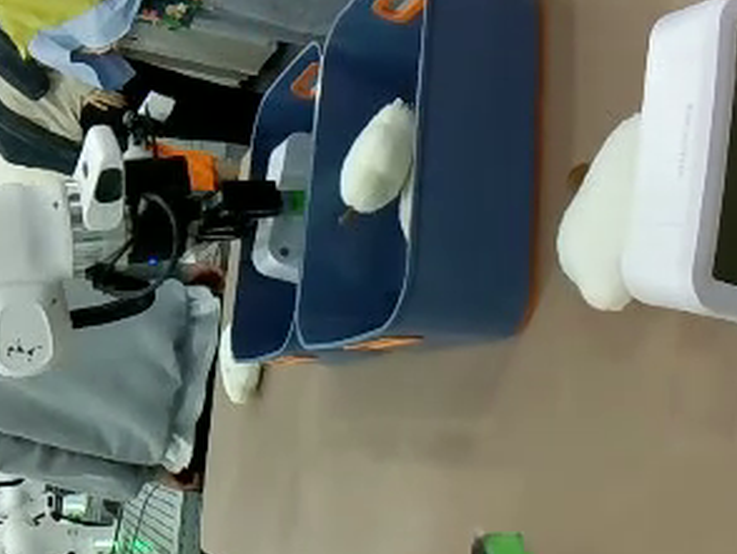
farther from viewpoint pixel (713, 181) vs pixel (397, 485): pixel (397, 485)
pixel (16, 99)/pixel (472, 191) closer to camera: pixel (472, 191)
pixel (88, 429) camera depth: 172cm
